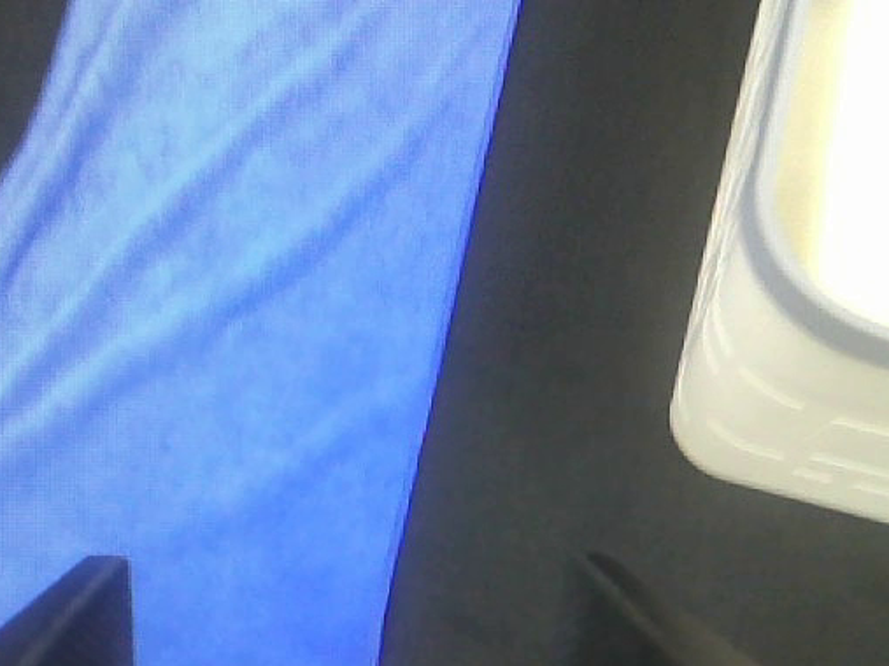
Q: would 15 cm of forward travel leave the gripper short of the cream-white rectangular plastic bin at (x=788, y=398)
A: Yes
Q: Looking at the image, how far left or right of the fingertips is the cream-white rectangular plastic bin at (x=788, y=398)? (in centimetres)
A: right: 16.5
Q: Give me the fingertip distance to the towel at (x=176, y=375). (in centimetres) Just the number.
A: 39.3
